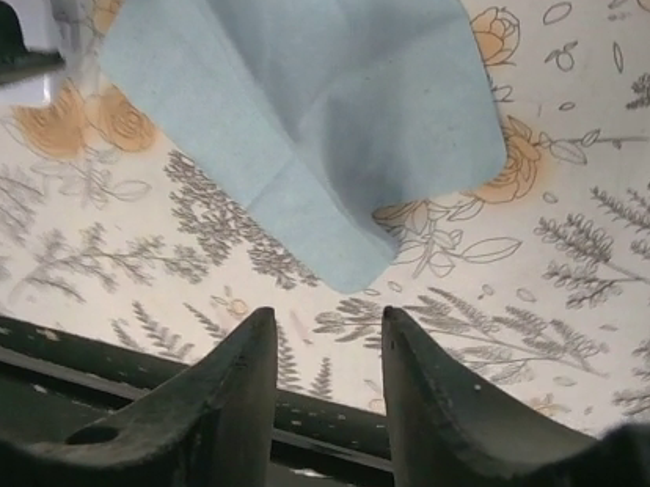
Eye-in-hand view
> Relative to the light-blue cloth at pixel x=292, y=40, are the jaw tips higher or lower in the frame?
lower
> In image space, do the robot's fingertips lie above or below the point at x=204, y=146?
below
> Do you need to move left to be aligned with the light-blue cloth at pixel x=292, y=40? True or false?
true
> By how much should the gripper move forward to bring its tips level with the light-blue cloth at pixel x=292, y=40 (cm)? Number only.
10.9
